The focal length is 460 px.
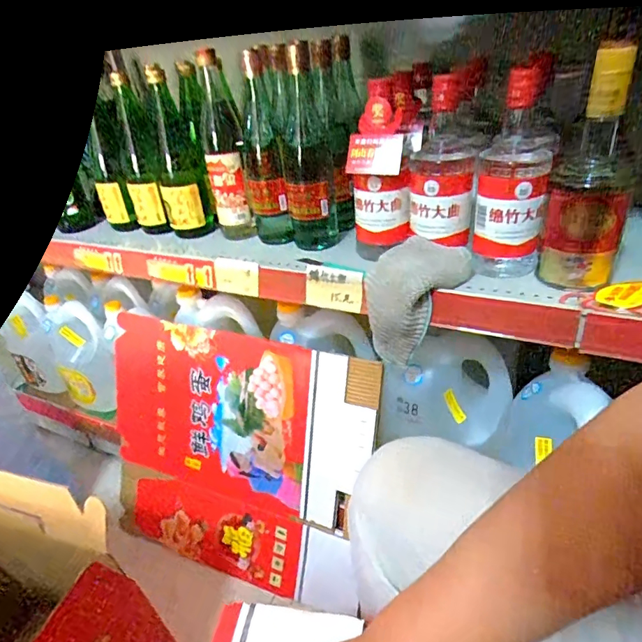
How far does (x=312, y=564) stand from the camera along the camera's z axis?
2.441 ft

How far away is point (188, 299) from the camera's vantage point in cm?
81.8

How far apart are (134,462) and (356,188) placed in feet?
2.133

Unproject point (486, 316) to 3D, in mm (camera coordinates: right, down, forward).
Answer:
(182, -5, 506)

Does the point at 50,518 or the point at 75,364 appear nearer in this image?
the point at 50,518

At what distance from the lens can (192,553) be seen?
0.826 meters

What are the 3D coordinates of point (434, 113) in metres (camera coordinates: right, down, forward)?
(0.141, -0.258, 0.570)

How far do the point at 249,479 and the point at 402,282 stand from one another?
45.2cm

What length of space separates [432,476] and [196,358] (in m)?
0.487

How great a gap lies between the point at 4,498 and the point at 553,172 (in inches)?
29.38

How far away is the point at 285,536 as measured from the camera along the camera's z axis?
765 mm

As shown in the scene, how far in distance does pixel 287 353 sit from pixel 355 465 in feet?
0.655

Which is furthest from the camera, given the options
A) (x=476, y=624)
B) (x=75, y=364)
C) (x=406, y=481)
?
(x=75, y=364)

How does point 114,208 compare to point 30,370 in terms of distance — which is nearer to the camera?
point 114,208

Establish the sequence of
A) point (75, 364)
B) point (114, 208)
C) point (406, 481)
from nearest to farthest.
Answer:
point (406, 481) < point (114, 208) < point (75, 364)

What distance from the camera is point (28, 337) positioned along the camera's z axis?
1.024 meters

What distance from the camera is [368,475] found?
450mm

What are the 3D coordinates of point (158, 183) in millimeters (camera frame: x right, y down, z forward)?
(-267, -227, 757)

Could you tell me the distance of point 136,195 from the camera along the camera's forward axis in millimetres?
774

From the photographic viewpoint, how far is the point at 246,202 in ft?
2.353

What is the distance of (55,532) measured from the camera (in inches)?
21.30

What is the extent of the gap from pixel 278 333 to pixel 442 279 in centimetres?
29.9
